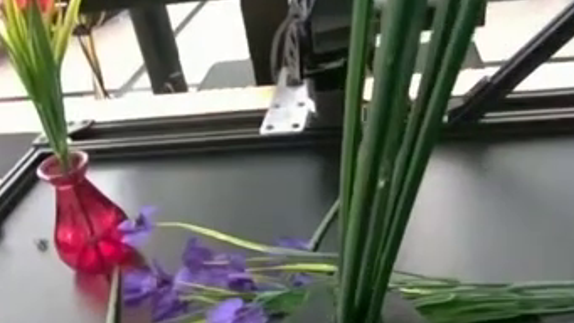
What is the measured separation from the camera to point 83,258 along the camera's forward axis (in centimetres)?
47.8

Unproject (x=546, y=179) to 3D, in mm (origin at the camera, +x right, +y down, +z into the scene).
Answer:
(243, 17, 508)

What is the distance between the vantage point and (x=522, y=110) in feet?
1.95

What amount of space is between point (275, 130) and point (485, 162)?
229 millimetres

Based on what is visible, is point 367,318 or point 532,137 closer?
point 367,318

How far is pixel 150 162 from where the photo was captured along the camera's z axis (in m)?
0.64

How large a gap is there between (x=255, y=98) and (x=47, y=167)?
0.34m

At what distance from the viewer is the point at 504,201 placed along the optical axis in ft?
1.60

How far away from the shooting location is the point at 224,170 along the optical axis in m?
0.60

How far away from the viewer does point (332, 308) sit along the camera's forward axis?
0.301 feet

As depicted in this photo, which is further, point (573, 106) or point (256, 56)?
point (256, 56)

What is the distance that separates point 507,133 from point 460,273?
22.3 cm

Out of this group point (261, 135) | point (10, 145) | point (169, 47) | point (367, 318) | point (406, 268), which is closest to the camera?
point (367, 318)

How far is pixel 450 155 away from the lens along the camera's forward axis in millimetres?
566

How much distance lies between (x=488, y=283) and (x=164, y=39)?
6.249 feet

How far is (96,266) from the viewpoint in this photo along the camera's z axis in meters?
0.48

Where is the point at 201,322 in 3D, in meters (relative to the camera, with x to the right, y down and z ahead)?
(-0.055, 0.104, 0.344)
